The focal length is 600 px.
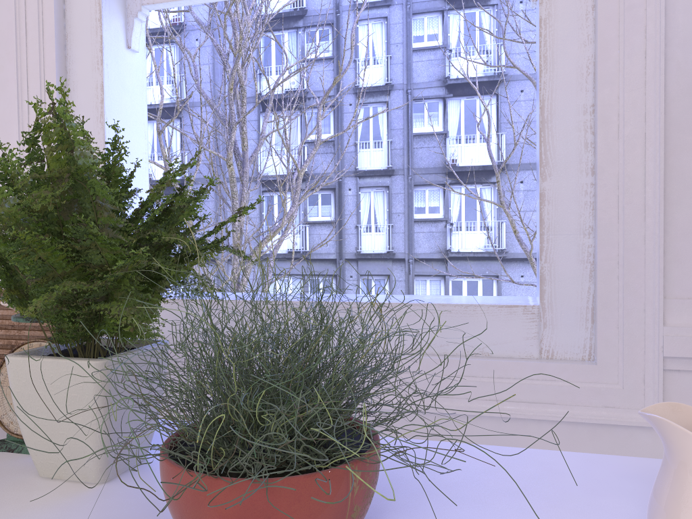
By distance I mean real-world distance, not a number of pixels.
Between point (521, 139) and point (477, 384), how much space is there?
350cm

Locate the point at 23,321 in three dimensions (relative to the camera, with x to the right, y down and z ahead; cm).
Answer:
(-51, 10, 95)

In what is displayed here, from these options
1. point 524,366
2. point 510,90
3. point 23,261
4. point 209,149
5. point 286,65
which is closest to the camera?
point 23,261

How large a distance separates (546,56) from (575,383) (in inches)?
25.4

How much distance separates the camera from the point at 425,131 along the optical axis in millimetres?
4553

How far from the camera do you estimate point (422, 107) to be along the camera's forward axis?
14.9 feet

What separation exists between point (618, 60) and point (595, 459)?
0.73m

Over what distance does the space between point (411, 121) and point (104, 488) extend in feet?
13.5

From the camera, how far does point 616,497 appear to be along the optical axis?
0.74 meters

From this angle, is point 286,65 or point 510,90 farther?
point 510,90

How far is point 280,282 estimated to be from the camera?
194 inches

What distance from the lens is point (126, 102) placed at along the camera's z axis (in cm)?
156

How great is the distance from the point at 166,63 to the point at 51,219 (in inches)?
189

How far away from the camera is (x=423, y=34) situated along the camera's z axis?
14.9ft

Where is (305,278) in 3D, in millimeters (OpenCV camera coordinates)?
(-332, 151, 4861)

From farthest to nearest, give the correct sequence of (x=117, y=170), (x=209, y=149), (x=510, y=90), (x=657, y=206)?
(x=510, y=90) > (x=209, y=149) > (x=657, y=206) > (x=117, y=170)

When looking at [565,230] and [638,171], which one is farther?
[565,230]

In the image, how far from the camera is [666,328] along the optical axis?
110cm

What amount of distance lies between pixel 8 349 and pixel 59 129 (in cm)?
63

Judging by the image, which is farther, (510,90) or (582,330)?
(510,90)

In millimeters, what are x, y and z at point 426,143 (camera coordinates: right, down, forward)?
(614, -881, 4555)

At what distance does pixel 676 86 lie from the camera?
110 centimetres

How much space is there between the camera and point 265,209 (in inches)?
194
